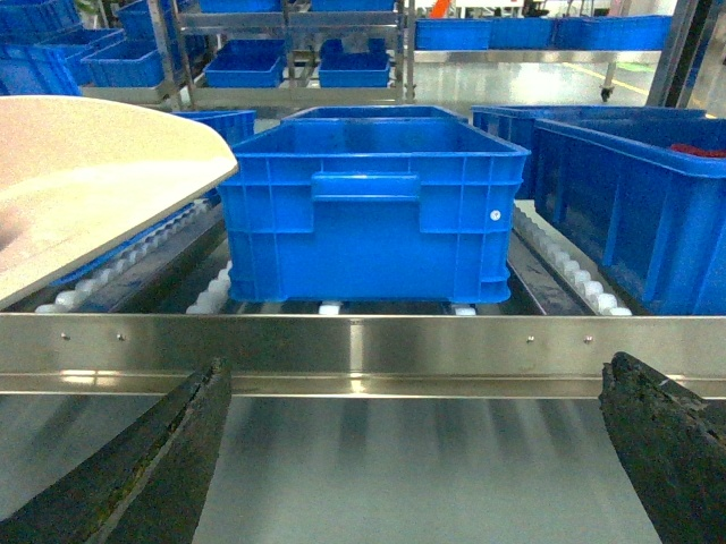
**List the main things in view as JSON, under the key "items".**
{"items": ["blue plastic crates", "conveyor rollers", "metal rail", "curved beige panel", "dark gripper fingers"]}

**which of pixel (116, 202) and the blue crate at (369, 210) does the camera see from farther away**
the blue crate at (369, 210)

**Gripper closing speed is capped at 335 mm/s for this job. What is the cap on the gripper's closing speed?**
335 mm/s

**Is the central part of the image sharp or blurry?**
The central part of the image looks sharp and clear.

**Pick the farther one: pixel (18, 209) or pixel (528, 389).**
pixel (528, 389)

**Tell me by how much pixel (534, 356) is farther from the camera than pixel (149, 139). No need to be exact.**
3 in

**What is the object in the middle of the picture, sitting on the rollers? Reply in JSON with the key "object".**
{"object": "blue plastic crate"}

